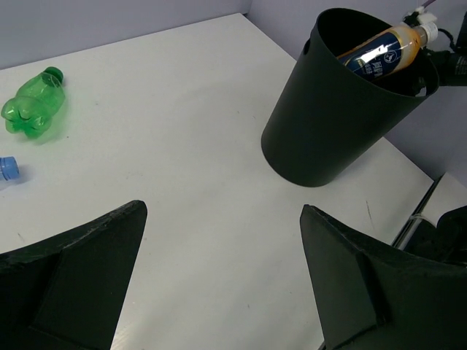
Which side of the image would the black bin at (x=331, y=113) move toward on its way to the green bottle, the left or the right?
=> left
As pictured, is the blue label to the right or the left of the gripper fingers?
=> right
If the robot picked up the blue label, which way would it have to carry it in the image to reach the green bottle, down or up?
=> down
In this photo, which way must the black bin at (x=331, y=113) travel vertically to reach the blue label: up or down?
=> up
